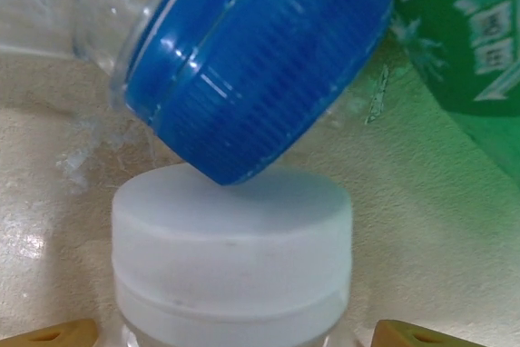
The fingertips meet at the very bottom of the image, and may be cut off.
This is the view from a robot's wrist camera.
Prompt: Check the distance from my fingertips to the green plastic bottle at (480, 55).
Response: The green plastic bottle at (480, 55) is 0.079m away.

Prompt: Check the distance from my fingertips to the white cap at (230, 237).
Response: The white cap at (230, 237) is 0.046m away.

